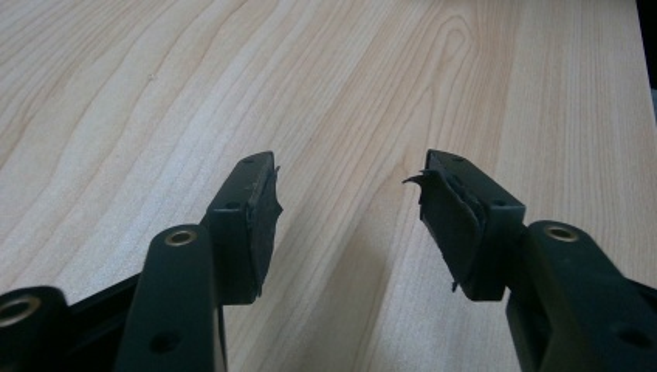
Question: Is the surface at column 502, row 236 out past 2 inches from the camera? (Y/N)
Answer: Y

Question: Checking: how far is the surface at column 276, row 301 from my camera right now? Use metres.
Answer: approximately 0.108 metres

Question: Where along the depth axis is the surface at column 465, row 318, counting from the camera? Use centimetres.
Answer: approximately 11.5 centimetres

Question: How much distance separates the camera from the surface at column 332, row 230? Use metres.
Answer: approximately 0.122 metres

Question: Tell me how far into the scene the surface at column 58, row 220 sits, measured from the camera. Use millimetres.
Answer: approximately 110 millimetres

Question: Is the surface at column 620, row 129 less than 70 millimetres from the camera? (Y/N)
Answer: N

